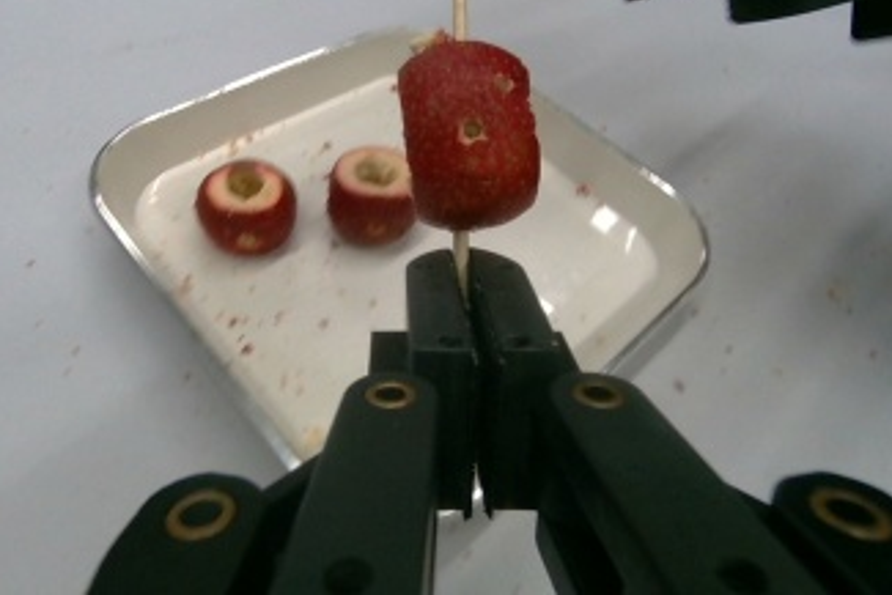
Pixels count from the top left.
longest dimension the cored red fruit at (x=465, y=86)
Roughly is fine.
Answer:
3 cm, roughly.
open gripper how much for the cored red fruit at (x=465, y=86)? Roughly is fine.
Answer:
That'd be about 2 cm.
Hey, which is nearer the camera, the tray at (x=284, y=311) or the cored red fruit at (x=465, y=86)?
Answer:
Going with the cored red fruit.
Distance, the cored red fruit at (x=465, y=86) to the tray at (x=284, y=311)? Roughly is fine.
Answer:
Close to 10 cm.
